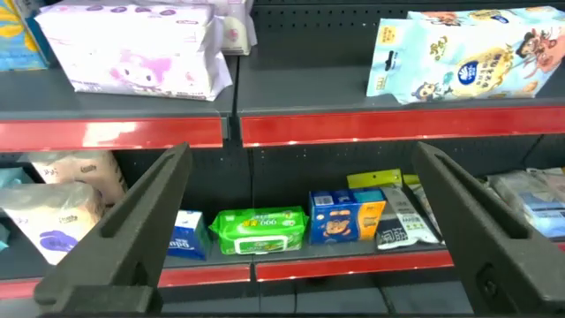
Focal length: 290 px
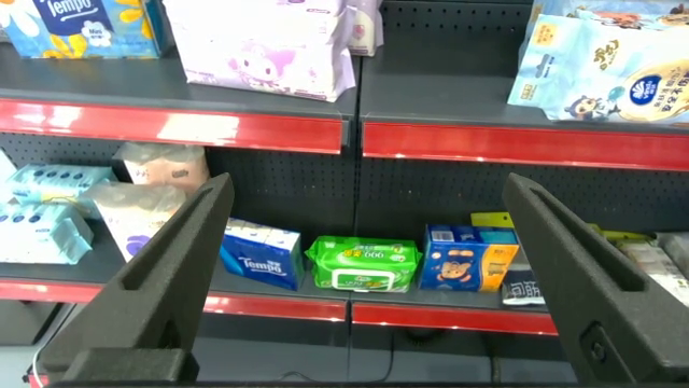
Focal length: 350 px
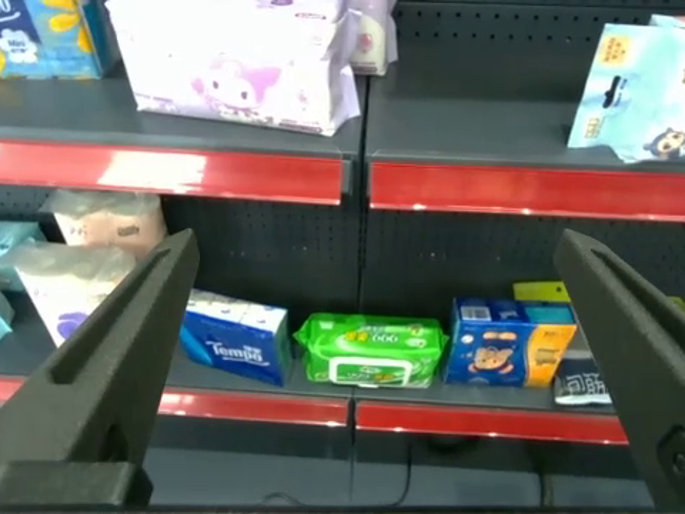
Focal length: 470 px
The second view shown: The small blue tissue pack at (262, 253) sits 24 inches from the camera.
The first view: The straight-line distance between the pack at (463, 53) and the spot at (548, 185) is 26 inches.
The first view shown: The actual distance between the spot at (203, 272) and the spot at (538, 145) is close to 37 inches.
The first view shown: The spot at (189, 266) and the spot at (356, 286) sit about 24 inches from each other.
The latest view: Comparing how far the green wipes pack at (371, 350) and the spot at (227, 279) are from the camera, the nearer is the green wipes pack at (371, 350).
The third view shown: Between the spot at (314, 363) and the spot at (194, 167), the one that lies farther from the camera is the spot at (314, 363).
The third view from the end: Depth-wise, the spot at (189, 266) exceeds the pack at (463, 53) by 10 inches.
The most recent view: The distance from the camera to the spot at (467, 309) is 24 inches.
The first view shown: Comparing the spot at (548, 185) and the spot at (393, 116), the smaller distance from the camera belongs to the spot at (393, 116).
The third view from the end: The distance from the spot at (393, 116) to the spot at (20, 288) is 30 inches.
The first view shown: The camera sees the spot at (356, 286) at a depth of 38 inches.
